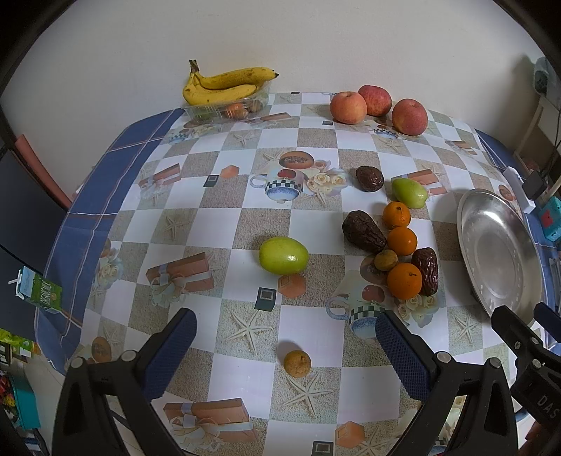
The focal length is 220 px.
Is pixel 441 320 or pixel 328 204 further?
pixel 328 204

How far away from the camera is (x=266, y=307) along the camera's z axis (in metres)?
0.22

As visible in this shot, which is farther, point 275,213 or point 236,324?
point 275,213

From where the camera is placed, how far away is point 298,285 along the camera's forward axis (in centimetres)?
23.0

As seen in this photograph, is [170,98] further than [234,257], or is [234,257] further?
[170,98]

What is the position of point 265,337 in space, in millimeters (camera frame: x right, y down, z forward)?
(-19, 94, 207)

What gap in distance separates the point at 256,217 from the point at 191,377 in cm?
21.1

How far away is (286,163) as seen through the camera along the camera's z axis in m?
0.31

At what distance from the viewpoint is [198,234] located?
0.27 meters

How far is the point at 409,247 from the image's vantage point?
8.35 inches

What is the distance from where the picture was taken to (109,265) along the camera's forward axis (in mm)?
260

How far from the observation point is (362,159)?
0.30m

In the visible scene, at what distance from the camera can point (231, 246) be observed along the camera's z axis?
0.850 feet

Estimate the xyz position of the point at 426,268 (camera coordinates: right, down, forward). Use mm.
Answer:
(157, 25, 200)

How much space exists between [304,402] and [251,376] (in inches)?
2.36

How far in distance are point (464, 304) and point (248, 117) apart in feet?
1.66

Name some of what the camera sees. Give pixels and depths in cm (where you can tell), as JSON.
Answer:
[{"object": "green fruit", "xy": [283, 255], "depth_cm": 21.1}, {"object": "small brown fruit", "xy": [297, 364], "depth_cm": 17.3}, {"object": "clear plastic tray", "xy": [224, 110]}, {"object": "green carton", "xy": [40, 293]}]

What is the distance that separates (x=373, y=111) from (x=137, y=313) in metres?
0.55
